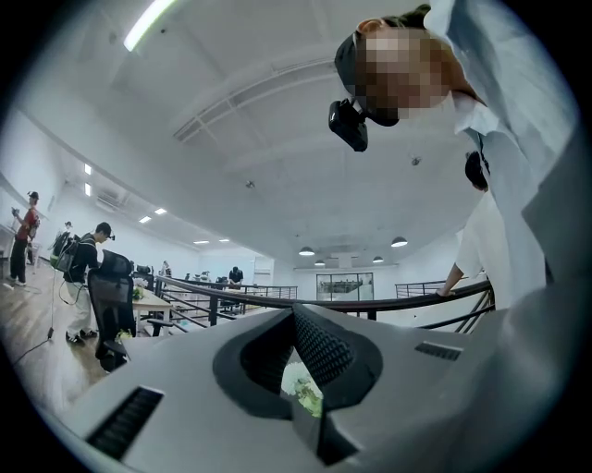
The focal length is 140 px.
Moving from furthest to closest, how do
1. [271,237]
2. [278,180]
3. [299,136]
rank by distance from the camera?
[271,237] > [278,180] > [299,136]

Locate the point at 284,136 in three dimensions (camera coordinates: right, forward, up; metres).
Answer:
(-0.218, 2.262, 1.870)

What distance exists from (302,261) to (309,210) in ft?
9.886

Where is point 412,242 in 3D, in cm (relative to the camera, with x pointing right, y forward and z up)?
(492.4, 496.7, -23.9)

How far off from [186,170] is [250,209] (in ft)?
6.958

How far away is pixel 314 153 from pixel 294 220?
3.011 meters

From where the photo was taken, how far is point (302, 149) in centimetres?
253.6

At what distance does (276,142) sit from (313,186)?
5.073 ft

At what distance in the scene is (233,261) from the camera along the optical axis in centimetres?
566.8

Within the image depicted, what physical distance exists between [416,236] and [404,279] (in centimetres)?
209.8

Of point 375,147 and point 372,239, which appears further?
point 372,239

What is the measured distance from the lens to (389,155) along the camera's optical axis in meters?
2.420

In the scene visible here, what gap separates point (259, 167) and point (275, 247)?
3.368 m

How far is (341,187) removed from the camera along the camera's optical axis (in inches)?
139.58

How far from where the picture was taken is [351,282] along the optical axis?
6100mm

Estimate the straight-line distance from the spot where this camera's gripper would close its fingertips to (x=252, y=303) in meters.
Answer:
1.178

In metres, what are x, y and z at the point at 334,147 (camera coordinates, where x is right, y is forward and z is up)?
(0.755, 2.448, 1.780)

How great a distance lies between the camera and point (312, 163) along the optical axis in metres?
2.881

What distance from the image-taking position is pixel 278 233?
5845 mm

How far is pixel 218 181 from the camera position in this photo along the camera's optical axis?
116.25 inches

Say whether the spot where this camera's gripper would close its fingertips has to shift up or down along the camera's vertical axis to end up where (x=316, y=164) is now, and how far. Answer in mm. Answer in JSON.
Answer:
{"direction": "up", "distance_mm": 1672}

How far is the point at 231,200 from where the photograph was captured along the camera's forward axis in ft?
11.225

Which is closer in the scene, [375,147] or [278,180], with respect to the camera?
[375,147]

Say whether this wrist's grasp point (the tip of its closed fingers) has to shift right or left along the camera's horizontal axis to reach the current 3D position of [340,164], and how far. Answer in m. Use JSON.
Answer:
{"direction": "right", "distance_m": 0.991}

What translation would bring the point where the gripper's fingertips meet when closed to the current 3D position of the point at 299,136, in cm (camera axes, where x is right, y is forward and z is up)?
(4.7, 215.5, 192.2)

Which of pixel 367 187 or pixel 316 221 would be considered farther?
pixel 316 221

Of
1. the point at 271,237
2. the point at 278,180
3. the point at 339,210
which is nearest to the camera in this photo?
the point at 278,180
